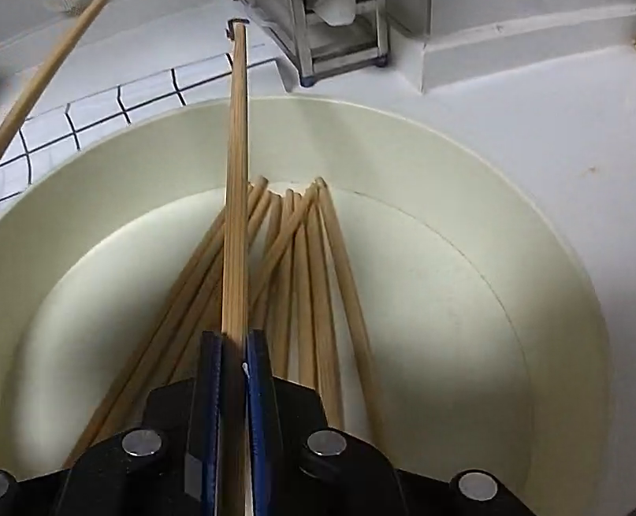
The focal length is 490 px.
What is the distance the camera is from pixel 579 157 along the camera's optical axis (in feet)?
1.053

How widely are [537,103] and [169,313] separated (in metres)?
0.325

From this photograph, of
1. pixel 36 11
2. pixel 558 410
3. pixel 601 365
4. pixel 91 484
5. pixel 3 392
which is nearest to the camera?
pixel 91 484

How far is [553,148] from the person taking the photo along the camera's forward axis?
12.90 inches

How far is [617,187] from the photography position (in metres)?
0.302

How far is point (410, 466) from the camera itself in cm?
19.0

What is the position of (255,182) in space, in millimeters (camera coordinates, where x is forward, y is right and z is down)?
(279, -36, -44)

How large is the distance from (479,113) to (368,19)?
0.117 meters

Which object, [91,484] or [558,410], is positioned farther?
[558,410]

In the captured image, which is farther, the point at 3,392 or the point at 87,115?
the point at 87,115

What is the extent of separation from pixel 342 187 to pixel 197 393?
19.8cm

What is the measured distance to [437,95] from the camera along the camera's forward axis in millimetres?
368

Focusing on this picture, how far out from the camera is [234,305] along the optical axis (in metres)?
0.130

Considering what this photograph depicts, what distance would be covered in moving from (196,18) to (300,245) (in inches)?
14.43

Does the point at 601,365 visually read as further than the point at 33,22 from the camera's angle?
No

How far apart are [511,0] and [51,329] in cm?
41.8

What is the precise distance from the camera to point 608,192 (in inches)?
11.80

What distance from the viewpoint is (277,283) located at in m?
0.245

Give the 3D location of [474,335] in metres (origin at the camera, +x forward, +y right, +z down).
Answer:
(0.223, 0.076, 0.037)

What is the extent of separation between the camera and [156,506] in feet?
0.214

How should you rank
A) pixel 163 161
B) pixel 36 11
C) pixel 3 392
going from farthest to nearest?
pixel 36 11 → pixel 163 161 → pixel 3 392

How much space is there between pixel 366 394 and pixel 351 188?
0.118 m

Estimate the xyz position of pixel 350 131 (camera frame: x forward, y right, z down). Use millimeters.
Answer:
(249, 18, -65)
